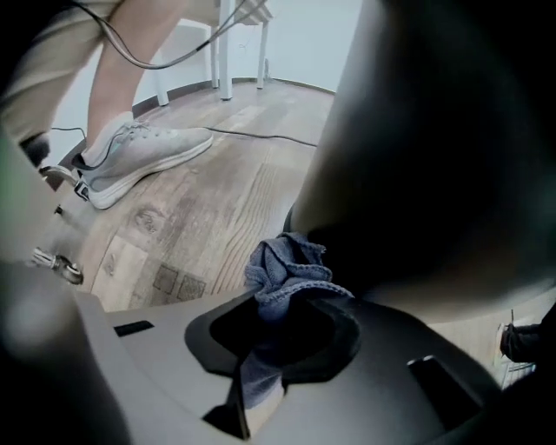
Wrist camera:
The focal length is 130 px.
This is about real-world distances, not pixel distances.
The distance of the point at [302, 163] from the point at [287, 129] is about 205 mm.
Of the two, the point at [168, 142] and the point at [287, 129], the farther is the point at [287, 129].
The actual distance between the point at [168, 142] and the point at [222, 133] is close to 173 mm.
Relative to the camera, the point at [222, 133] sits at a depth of 320 mm.
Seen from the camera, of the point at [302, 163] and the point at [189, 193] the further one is the point at [302, 163].
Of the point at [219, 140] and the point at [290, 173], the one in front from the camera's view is the point at [290, 173].
